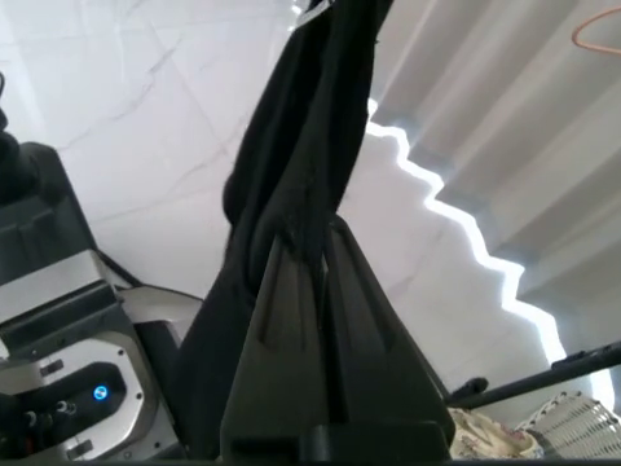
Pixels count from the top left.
Check which of the spot at pixel [586, 410] and the spot at pixel [196, 124] is farther from the camera.
the spot at pixel [196, 124]

Give the depth of the spot at pixel [91, 47] relative to the camera. [m]
1.40 m

what is distance of the spot at pixel [423, 250] to the camera
[m]
1.39 m

